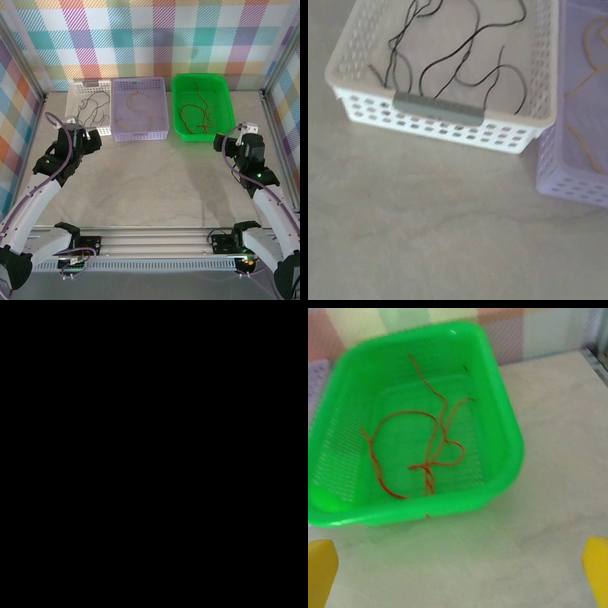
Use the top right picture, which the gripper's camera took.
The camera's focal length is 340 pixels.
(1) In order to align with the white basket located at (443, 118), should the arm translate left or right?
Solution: left
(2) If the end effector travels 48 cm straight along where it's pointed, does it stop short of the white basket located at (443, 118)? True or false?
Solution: false
